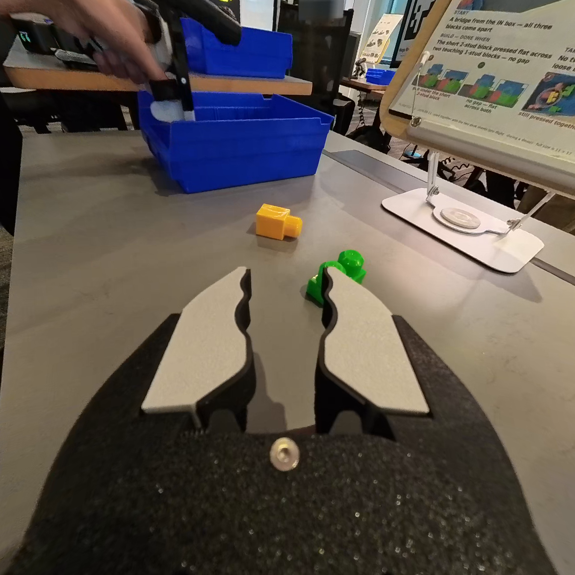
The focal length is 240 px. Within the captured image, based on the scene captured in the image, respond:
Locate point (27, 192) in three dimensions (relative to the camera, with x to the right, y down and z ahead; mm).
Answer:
(-371, -135, 345)

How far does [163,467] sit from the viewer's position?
47 mm

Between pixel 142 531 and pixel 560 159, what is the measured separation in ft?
1.259

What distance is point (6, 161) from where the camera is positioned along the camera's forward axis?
0.634 meters

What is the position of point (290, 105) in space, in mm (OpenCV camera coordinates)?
(7, -380, 504)

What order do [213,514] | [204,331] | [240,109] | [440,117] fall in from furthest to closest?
[240,109], [440,117], [204,331], [213,514]

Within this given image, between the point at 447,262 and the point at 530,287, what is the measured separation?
101 mm

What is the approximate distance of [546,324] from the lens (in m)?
0.266

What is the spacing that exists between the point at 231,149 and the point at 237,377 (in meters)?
0.386

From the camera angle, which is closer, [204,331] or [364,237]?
[204,331]

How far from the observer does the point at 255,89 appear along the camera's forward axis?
69.6 centimetres

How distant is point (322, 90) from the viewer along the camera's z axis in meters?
1.559

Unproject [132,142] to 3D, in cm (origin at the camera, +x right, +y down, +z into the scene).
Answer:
(-33.8, -31.6, 52.7)

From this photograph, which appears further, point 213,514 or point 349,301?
point 349,301

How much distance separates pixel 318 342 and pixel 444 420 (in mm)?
164

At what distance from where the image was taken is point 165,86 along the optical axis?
332 mm

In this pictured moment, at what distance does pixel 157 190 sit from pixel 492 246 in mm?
529

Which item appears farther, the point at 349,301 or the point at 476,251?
the point at 476,251

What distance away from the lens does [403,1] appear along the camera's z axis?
15.684 ft

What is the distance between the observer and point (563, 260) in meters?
0.366

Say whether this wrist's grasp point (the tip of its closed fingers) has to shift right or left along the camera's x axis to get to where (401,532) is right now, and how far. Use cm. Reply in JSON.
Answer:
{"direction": "right", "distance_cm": 1.9}

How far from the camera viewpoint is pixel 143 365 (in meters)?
0.072

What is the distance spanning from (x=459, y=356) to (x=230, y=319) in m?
0.234

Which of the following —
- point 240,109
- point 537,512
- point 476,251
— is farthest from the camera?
point 240,109

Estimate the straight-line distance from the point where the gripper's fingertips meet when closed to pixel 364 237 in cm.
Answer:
24.7

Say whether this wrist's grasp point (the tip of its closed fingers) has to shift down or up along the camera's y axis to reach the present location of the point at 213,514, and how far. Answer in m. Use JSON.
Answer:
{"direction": "down", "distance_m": 0.049}

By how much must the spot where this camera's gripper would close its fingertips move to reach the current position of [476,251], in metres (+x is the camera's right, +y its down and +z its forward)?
(0.277, -0.043, 0.208)
